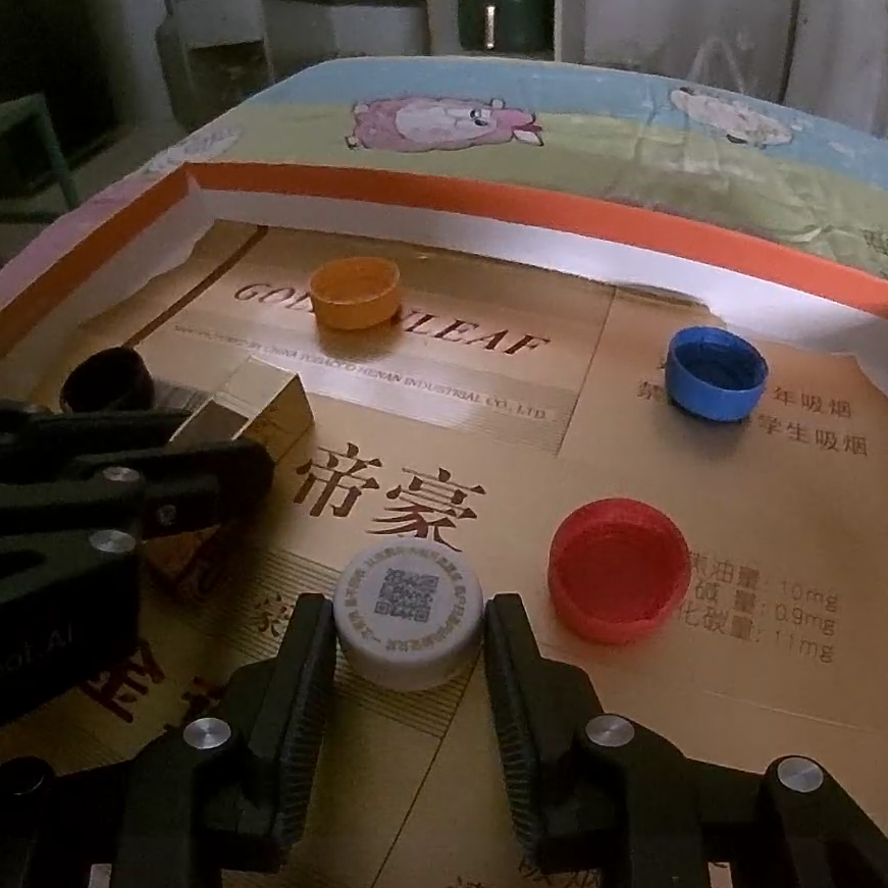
Question: Would someone who claims the blue cap at pixel (717, 371) lies left of the image centre be mistaken?
Answer: yes

Question: With x increasing toward the image's left edge, which of the white cap at pixel (408, 614) or the blue cap at pixel (717, 371) has the larger x?
Answer: the white cap

Question: Where would you grab the red cap at pixel (617, 568), its left or right side, to pull it out toward the nearest side edge of the image?
Answer: right

Question: To crop away whatever lies beyond the red cap at pixel (617, 568), on the side opposite the white cap at pixel (408, 614), which edge of the image would you trim, left or right?
Answer: right

